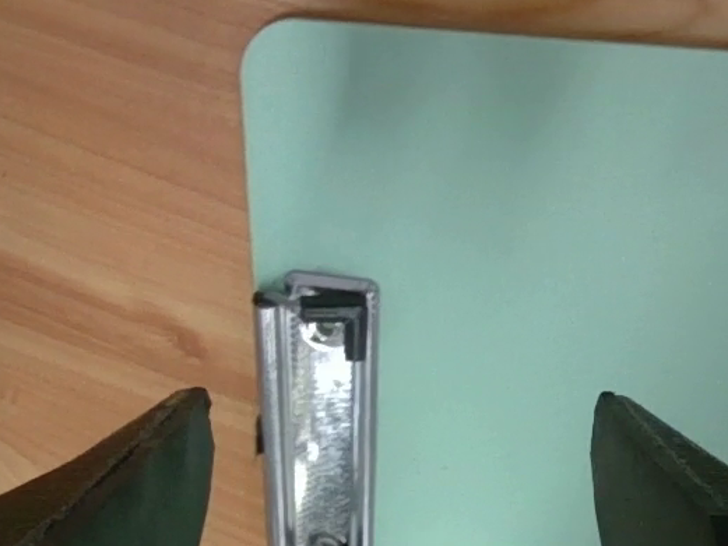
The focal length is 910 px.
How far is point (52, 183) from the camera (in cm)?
21.2
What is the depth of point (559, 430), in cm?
22.9
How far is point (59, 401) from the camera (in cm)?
24.7
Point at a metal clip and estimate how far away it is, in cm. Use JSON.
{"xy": [320, 312], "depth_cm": 21.4}
